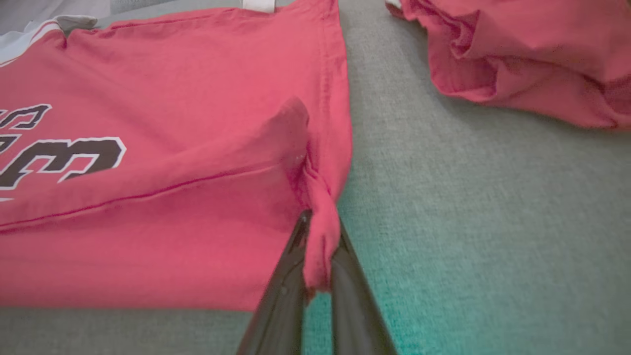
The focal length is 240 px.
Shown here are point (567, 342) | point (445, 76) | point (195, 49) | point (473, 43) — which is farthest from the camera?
point (195, 49)

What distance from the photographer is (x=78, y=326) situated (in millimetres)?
106

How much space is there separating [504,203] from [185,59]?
0.225 meters

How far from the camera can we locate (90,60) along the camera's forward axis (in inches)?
7.13

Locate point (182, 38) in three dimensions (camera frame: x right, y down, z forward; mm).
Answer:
(-107, -128, 190)

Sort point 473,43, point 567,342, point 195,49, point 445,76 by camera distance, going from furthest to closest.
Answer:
point 195,49 > point 445,76 > point 473,43 > point 567,342

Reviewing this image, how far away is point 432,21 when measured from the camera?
135mm

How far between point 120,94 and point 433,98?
0.666ft

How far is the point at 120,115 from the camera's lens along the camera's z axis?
0.497 ft

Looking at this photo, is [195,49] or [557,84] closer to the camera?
[557,84]

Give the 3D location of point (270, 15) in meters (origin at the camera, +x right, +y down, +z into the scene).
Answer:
(-0.037, -0.150, 0.196)

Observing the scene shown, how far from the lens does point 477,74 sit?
13.1 centimetres

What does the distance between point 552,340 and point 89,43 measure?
346 mm

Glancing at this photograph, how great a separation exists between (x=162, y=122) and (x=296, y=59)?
0.094 metres

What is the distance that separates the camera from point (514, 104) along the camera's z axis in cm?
13.5

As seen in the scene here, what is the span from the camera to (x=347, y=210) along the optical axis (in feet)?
0.401

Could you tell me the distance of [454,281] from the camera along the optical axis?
10.6cm

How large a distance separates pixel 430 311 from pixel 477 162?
0.272ft

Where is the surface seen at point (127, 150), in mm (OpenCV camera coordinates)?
(-110, -27, 139)

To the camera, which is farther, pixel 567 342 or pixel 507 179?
pixel 507 179

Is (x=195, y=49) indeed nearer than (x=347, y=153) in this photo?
No

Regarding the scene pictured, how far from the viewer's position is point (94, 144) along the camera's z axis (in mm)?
143

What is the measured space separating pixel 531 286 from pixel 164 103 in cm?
22.1
